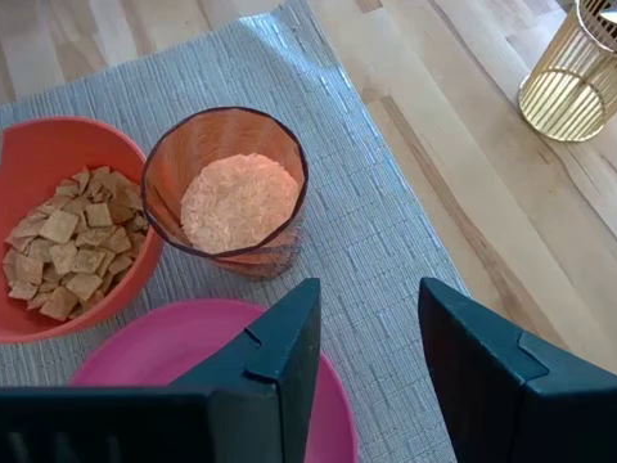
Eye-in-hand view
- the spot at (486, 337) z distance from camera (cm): 7.1
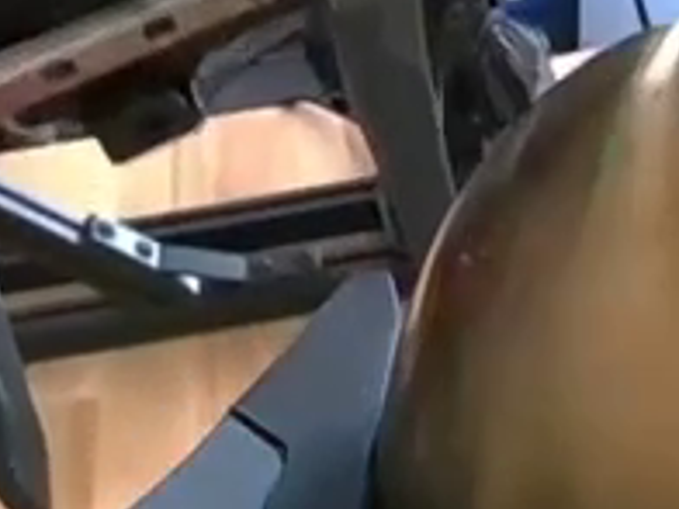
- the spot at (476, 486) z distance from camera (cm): 6.2
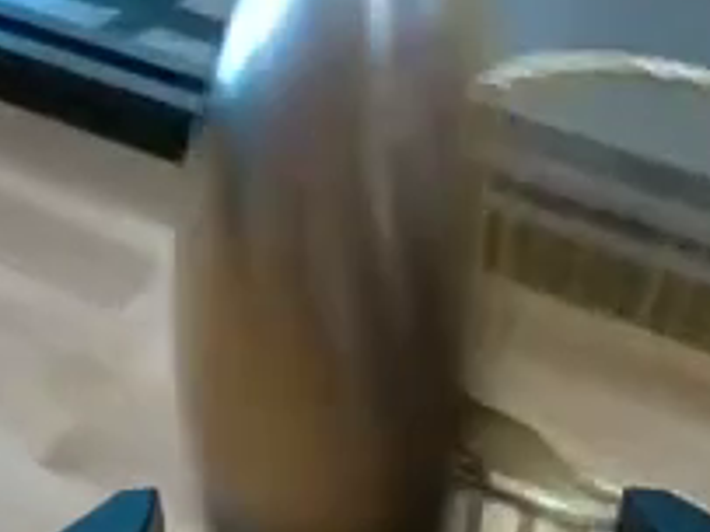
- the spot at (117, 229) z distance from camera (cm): 29.9
